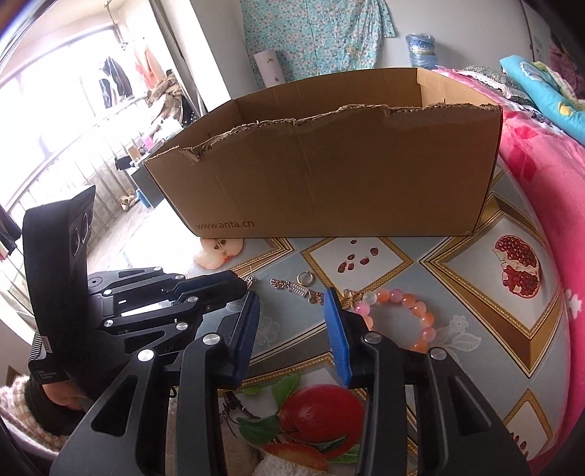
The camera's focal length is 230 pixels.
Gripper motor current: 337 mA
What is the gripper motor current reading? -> 337 mA
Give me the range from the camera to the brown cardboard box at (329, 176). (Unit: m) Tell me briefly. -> Somewhere near 0.15 m.
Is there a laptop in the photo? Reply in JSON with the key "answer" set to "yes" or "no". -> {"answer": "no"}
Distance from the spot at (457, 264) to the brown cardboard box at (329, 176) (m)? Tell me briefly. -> Best guess: 0.12 m.
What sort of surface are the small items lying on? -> They are on a grey surface decorated with diamond shapes and red fruit.
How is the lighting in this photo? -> Bright daylight comes in from the left, where the background is washed out.
